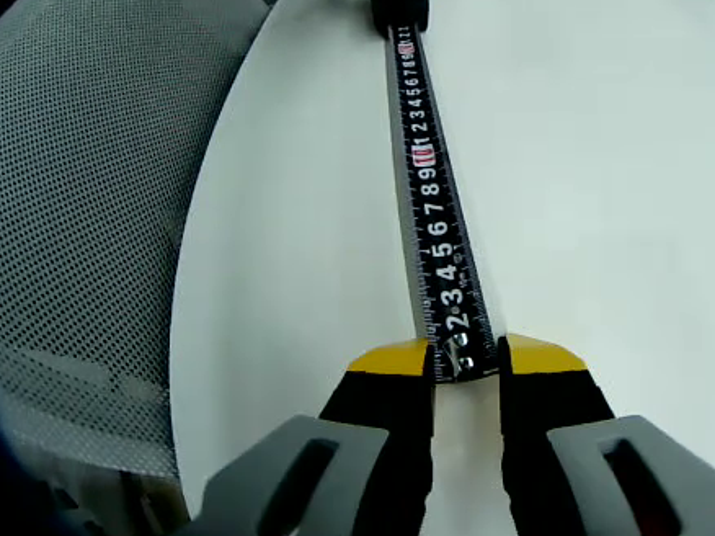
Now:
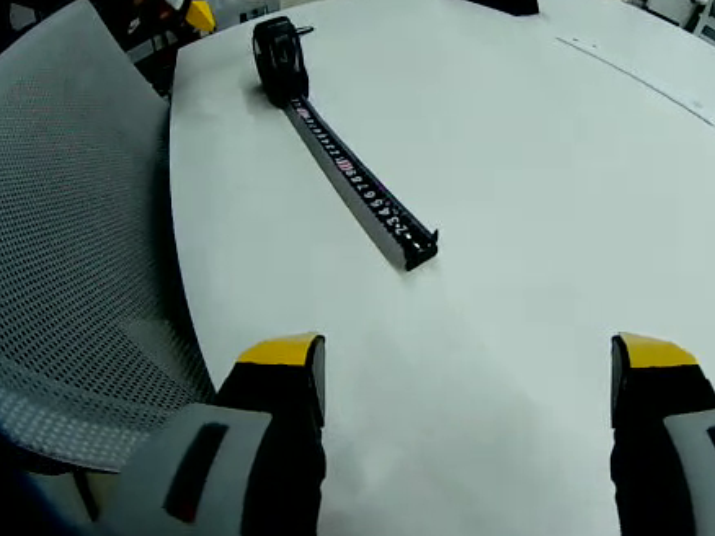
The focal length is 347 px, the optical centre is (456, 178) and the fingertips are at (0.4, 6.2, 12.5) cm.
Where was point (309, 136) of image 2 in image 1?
[399, 89]
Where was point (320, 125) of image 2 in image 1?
[420, 75]
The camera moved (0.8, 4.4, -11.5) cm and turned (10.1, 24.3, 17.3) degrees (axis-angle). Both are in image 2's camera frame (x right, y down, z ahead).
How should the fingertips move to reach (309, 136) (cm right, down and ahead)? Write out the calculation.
Same point in image 1: (399, 89)
Lens distortion: too large to triangulate
Estimated depth ~ 29.1 cm
Right of the camera ~ -13.2 cm
Down from the camera ~ -3.8 cm
Offset = (right, down, depth) - fingertips = (-13.2, -3.8, 29.1) - (0.4, 6.2, 12.5) = (-13.6, -10.0, 16.6) cm
If I closed now, would that point be between the fingertips? no
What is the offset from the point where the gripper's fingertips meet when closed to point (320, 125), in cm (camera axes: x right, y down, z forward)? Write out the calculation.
Same point in image 1: (420, 75)
Lens distortion: too large to triangulate
Estimated depth ~ 30.0 cm
Right of the camera ~ -12.5 cm
Down from the camera ~ -4.9 cm
Offset = (right, down, depth) - fingertips = (-12.5, -4.9, 30.0) - (0.4, 6.2, 12.5) = (-12.9, -11.1, 17.5) cm
If I closed now, would that point be between the fingertips? no
